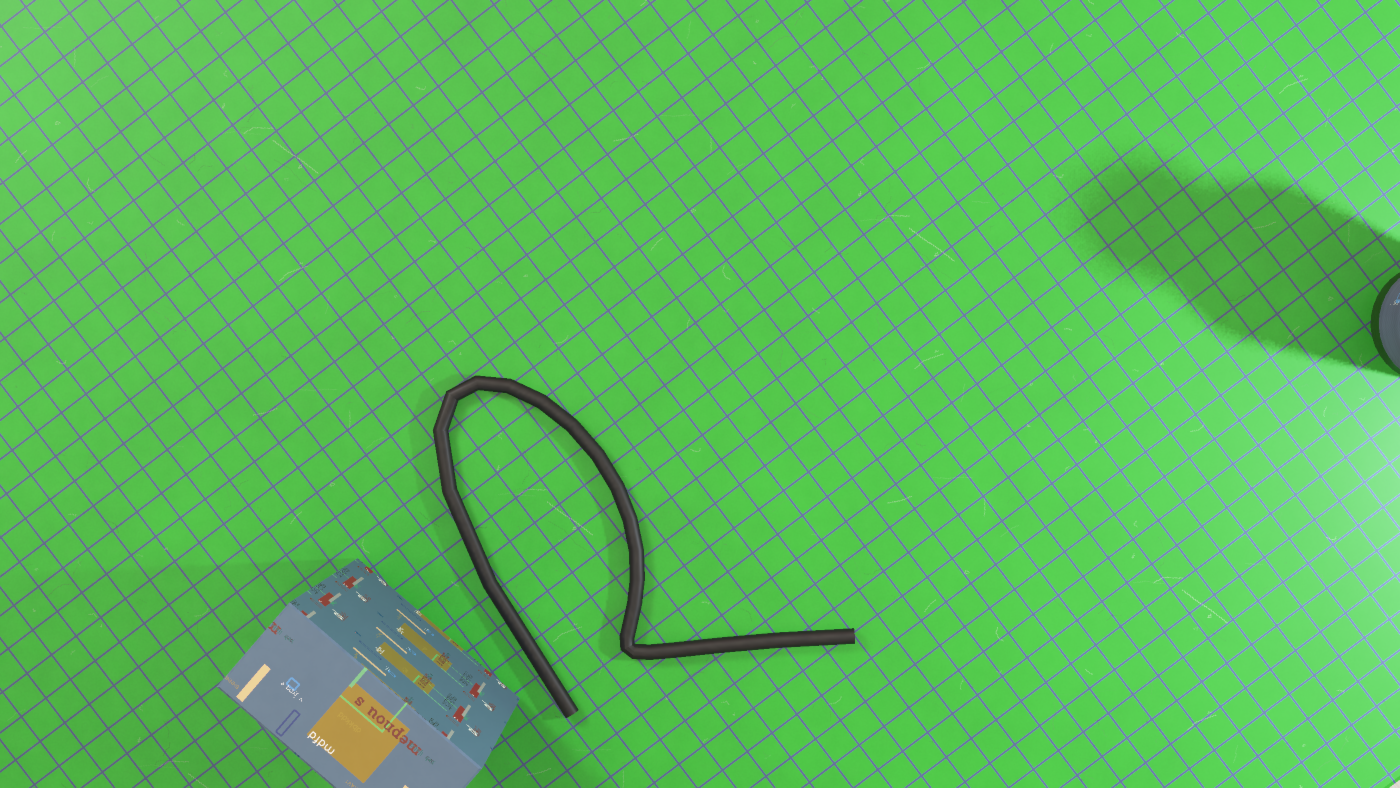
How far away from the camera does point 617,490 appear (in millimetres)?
1140

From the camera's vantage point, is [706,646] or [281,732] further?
[706,646]

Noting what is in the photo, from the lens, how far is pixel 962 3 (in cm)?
114.0

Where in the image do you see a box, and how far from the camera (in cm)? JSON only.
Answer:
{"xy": [370, 689], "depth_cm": 96.8}

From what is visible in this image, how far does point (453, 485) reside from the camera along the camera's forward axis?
1142 mm

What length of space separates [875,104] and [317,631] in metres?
0.336

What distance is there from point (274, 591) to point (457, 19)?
24.8cm

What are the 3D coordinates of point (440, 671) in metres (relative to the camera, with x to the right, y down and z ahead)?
(-0.100, 0.107, 1.068)

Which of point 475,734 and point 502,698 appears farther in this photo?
point 502,698

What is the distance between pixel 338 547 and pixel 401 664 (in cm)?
13.7

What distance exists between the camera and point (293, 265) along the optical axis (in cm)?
114.5

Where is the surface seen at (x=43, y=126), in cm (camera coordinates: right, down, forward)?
(-27.1, -11.0, 114.5)

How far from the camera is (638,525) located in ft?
3.749

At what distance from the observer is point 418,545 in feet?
3.766

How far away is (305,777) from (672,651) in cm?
16.2

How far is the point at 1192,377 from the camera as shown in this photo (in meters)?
1.143

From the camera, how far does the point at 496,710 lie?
1.085m

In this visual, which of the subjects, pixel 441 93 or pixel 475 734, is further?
pixel 441 93
